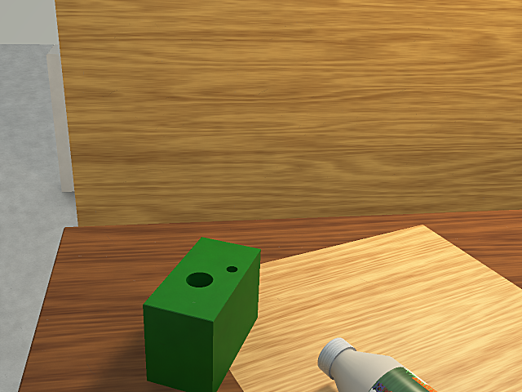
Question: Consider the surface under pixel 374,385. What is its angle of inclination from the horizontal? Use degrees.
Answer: 36

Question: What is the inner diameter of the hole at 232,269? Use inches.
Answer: 0.4

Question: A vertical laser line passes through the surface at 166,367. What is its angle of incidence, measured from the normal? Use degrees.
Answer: 90

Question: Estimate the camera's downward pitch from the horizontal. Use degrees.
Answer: 26

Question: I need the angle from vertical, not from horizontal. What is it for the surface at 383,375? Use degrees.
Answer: 76

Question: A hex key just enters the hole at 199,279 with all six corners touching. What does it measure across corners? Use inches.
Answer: 0.9

